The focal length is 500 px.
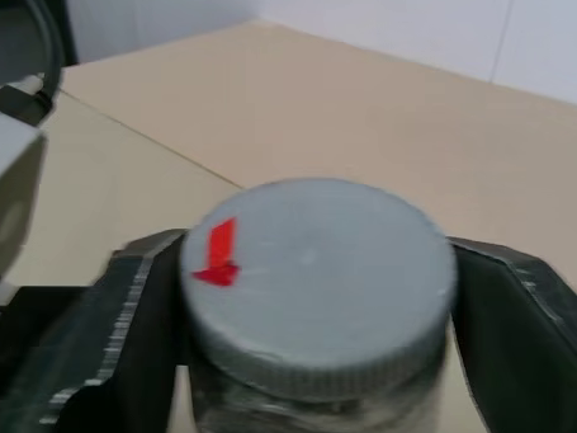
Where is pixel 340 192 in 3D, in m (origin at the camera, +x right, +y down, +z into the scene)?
(0.010, -0.005, 0.099)

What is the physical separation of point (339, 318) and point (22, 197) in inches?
2.98

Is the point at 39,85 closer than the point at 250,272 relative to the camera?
No

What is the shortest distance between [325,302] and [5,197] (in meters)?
0.070

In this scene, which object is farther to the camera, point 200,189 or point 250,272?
point 200,189

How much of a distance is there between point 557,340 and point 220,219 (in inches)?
2.22

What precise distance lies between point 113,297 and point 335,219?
0.042m

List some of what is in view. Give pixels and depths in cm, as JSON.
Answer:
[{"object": "lid", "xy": [315, 282], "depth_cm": 8.1}]

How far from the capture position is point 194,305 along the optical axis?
7.8cm

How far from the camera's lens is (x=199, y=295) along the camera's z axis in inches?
3.10

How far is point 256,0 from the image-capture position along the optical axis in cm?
80.6

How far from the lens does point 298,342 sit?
7.2 cm

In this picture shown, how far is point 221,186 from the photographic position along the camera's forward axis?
0.397 metres

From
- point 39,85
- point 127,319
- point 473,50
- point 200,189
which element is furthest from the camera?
point 473,50

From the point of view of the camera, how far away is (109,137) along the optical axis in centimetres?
46.5

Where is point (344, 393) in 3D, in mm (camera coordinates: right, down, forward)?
(8, 25, 72)

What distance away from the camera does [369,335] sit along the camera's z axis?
0.074m

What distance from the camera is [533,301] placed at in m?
0.068
